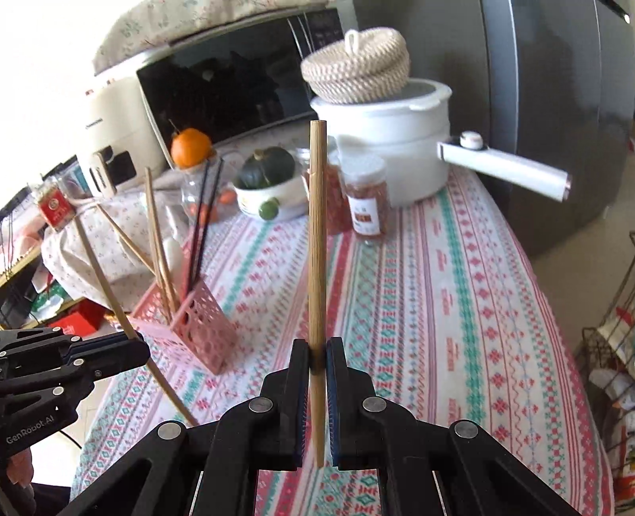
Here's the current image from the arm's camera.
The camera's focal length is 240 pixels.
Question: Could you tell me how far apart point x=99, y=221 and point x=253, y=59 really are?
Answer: 544 millimeters

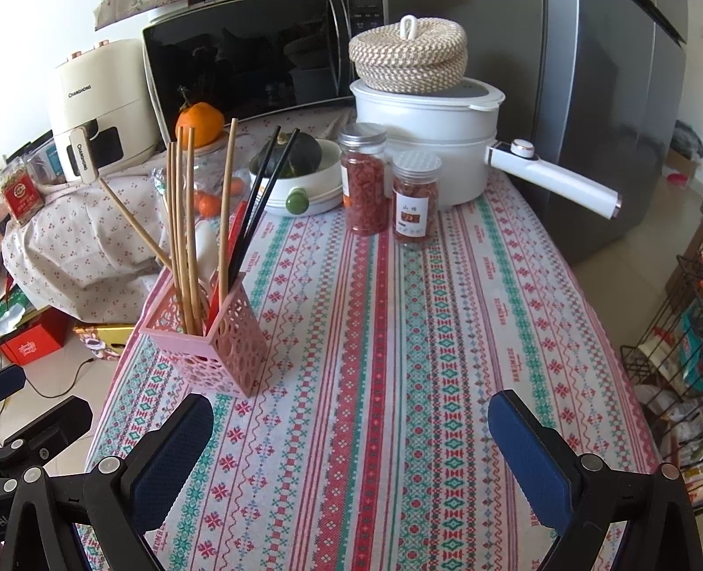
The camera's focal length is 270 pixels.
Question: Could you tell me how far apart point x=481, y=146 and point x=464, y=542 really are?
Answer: 472 millimeters

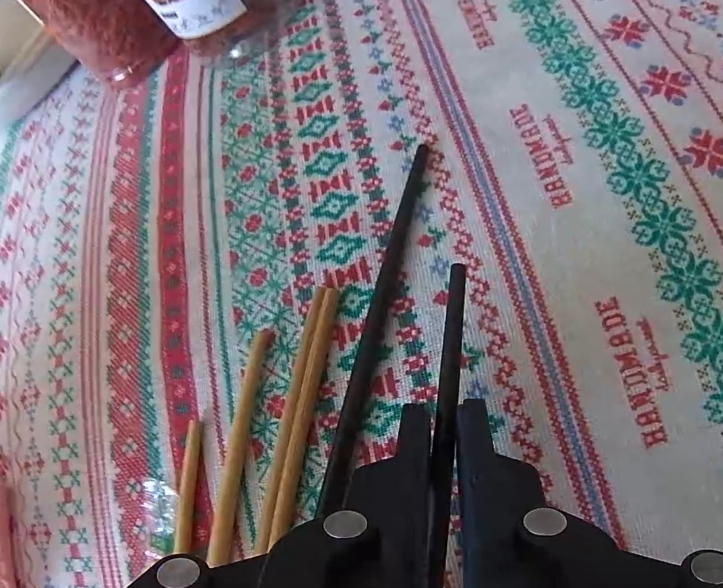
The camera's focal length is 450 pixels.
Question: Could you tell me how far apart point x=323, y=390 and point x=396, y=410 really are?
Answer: 24 millimeters

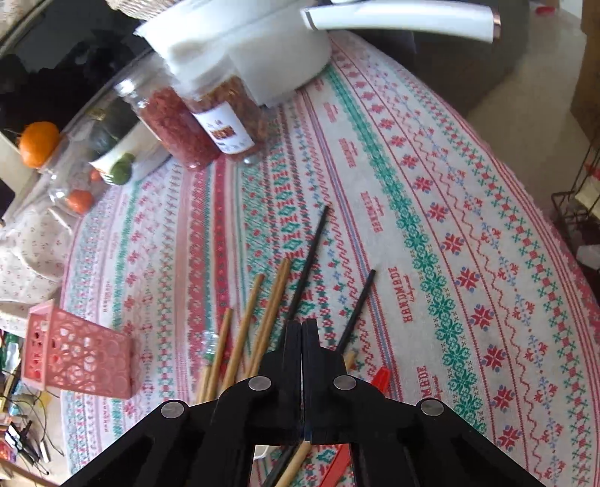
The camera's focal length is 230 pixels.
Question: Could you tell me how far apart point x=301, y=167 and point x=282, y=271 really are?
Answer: 110 millimeters

